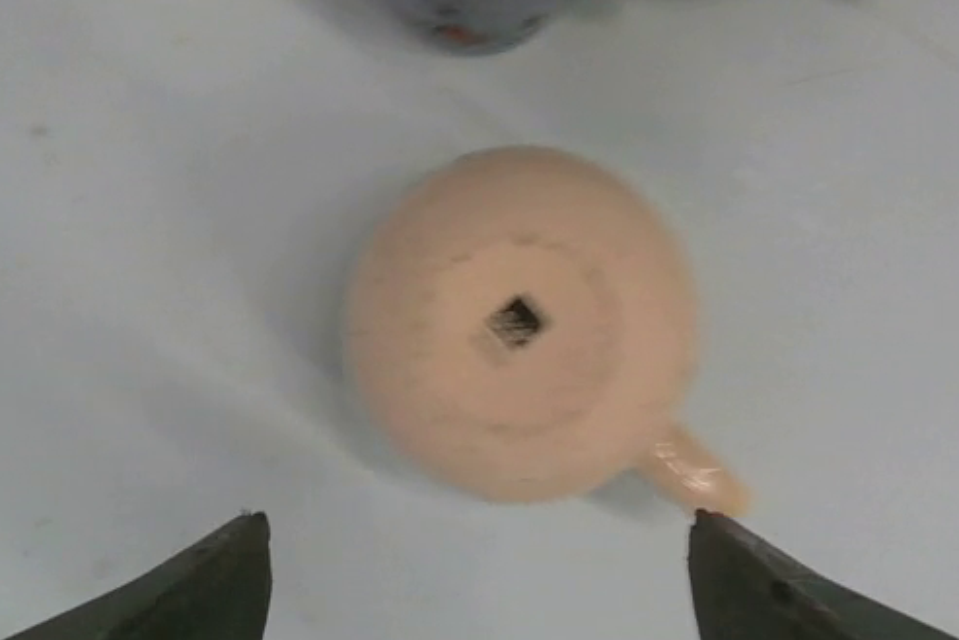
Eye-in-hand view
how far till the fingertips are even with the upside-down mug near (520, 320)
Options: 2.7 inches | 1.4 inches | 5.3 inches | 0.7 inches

2.7 inches

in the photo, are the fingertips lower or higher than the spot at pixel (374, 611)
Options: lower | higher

higher

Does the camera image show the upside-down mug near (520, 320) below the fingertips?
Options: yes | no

no

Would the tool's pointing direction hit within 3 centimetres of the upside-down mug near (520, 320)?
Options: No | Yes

Yes

